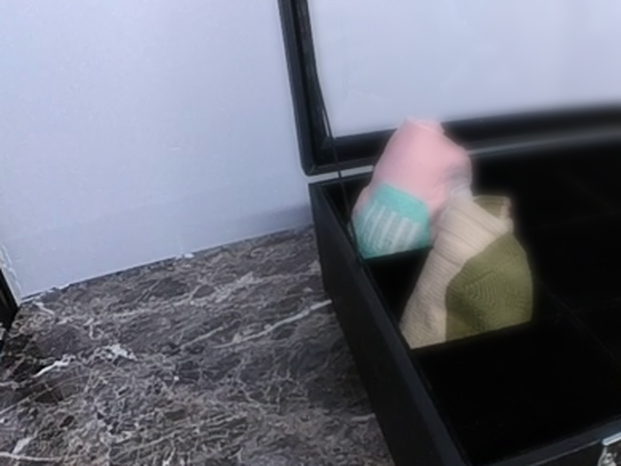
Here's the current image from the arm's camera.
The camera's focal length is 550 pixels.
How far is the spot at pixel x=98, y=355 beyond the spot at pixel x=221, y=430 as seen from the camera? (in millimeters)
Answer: 77 mm
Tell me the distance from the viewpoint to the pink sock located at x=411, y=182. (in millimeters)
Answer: 286 mm
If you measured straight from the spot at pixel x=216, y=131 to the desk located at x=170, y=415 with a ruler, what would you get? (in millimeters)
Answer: 246 mm
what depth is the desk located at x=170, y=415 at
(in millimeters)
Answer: 286 mm
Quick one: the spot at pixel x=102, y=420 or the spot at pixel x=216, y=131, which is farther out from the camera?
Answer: the spot at pixel x=216, y=131
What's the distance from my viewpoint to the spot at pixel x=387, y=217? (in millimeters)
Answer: 291 mm
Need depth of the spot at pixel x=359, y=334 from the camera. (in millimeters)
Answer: 263 mm
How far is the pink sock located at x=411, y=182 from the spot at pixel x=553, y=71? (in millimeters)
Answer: 305 mm
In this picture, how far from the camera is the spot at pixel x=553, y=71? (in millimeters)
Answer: 489 mm
